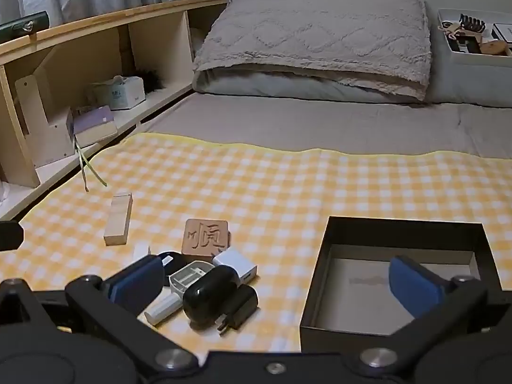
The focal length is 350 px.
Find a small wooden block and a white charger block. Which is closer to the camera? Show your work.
Small wooden block: at (204, 238), depth ≈ 48.6 cm
White charger block: at (230, 257), depth ≈ 44.1 cm
Depths: 44.1 < 48.6
Closer: white charger block
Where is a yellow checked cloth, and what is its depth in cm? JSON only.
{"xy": [277, 200], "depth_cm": 60.1}
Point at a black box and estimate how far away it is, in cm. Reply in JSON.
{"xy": [351, 308], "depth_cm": 38.1}
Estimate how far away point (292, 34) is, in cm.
96.7
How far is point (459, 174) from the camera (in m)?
0.598
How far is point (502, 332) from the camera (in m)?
0.055
